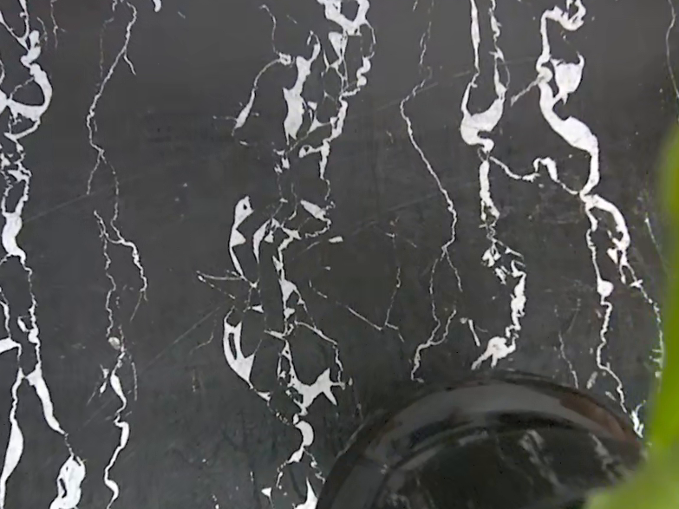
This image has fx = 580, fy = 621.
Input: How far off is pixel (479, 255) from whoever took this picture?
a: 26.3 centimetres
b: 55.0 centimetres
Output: a
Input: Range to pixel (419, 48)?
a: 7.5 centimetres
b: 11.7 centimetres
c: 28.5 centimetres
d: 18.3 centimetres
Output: c
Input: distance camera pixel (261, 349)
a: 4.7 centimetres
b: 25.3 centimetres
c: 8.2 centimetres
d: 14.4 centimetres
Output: b
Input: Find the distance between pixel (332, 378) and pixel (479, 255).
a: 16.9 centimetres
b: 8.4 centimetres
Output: b
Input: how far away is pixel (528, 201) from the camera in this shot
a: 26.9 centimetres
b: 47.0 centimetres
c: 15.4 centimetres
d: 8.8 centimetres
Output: a
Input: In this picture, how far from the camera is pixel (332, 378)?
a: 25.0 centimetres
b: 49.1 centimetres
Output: a
